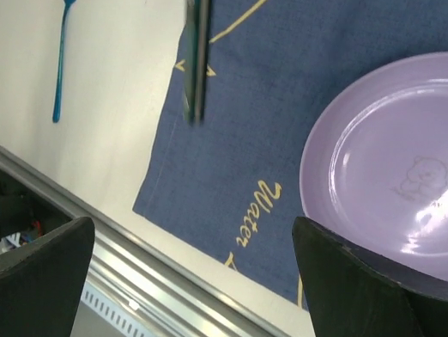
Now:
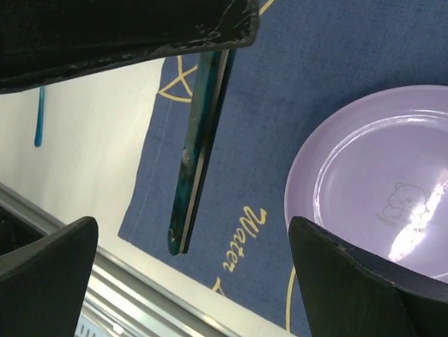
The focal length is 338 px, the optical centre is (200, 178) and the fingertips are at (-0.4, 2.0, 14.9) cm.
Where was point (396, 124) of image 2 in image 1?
[419, 94]
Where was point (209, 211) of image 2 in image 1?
[224, 185]
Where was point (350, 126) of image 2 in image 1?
[369, 97]
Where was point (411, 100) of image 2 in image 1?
[435, 68]
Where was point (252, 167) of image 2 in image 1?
[268, 140]
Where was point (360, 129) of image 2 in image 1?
[379, 100]
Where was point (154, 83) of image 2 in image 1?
[171, 57]
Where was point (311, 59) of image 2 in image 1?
[331, 29]
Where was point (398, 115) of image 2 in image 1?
[421, 85]
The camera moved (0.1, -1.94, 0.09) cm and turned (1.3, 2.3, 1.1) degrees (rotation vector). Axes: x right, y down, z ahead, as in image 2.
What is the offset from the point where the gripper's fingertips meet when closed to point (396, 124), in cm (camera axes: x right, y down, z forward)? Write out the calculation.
Same point in image 1: (419, 94)
Lens distortion: small
Corrected for the turn = (419, 94) rotated by (-1.3, -2.3, -1.1) degrees = (398, 100)
Disparity in y = 100 - 124 = -24 px
Pixels from centre = 100 - 178 = -78 px
Depth = (focal length * move down - pixels from centre * move ahead) / disparity = (338 * (-1.94) - (-78) * 0.09) / (-24) = (-655.72 - (-7.02)) / (-24) = -648.7 / (-24) = 27.0 cm
Right of the camera ~ 15.9 cm
Down from the camera ~ -4.4 cm
From the fingertips = (right, down, depth) - fingertips = (15.9, -4.4, 27.0) - (-0.4, 2.0, 14.9) = (16.3, -6.4, 12.1) cm
Is that point where the fingertips would close? no
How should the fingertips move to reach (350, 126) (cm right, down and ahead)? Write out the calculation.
Same point in image 1: (369, 97)
Lens distortion: small
Corrected for the turn = (369, 97) rotated by (-1.3, -2.3, -1.1) degrees = (350, 103)
Disparity in y = 103 - 126 = -23 px
Pixels from centre = 103 - 178 = -75 px
Depth = (focal length * move down - pixels from centre * move ahead) / disparity = (338 * (-1.94) - (-75) * 0.09) / (-23) = (-655.72 - (-6.75)) / (-23) = -648.97 / (-23) = 28.2 cm
Right of the camera = (x - centre x) * depth / focal length = (350 - 200) * 28.2 / 338 = 12.5 cm
Down from the camera = (y - centre y) * depth / focal length = (126 - 178) * 28.2 / 338 = -4.3 cm
From the fingertips = (right, down, depth) - fingertips = (12.5, -4.3, 28.2) - (-0.4, 2.0, 14.9) = (12.9, -6.3, 13.3) cm
Is that point where the fingertips would close? no
